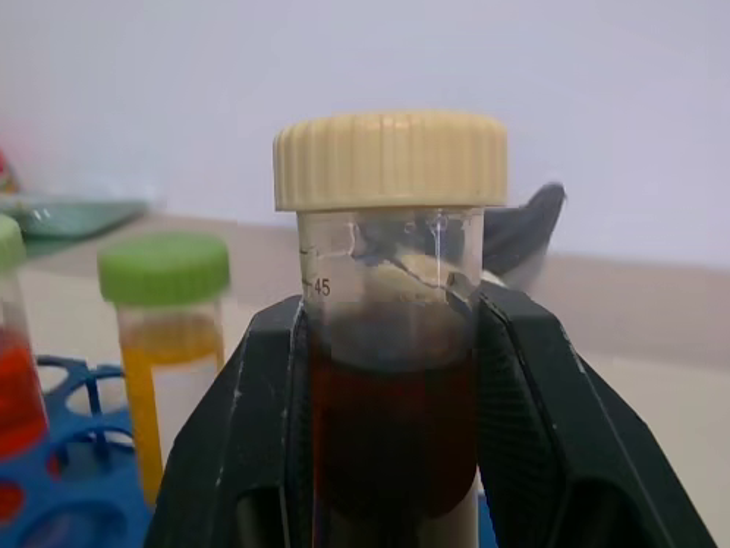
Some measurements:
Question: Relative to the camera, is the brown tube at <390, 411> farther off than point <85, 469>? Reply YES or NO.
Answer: NO

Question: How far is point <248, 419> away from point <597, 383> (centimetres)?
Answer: 4.0 cm

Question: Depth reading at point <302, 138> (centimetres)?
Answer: 7.6 cm

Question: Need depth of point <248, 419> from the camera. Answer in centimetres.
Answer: 6.3 cm

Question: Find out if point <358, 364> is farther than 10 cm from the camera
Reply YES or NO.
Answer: NO

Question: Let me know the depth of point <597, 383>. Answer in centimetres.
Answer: 6.8 cm

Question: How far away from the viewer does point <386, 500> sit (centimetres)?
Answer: 8.2 cm

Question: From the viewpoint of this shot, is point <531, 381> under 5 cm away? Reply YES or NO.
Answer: NO

